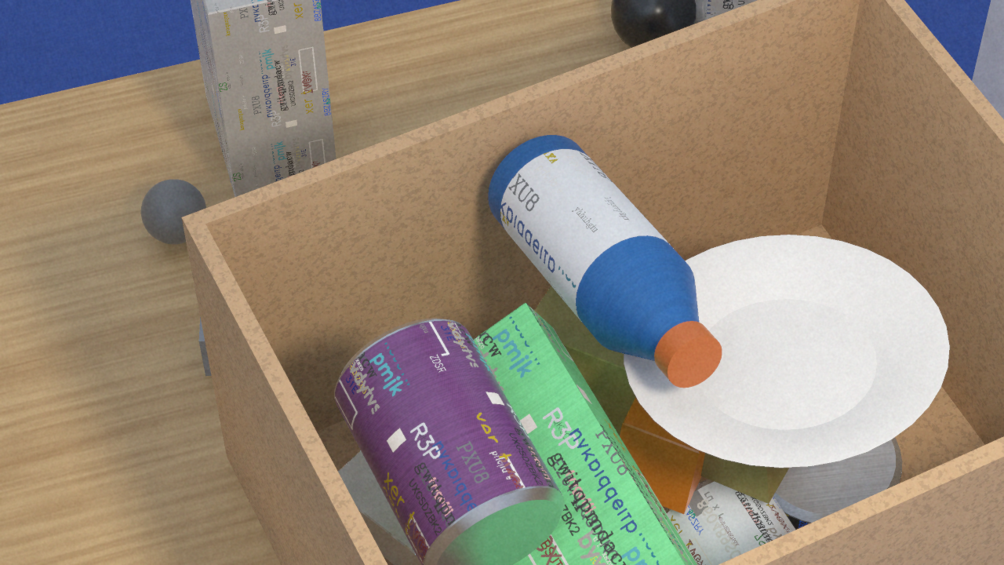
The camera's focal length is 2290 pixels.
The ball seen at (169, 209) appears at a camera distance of 54.2 inches.
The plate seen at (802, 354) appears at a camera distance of 45.4 inches.
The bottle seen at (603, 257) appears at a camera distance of 44.1 inches.
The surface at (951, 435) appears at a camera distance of 51.8 inches.
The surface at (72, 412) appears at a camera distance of 52.5 inches.
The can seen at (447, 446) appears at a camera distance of 41.9 inches.
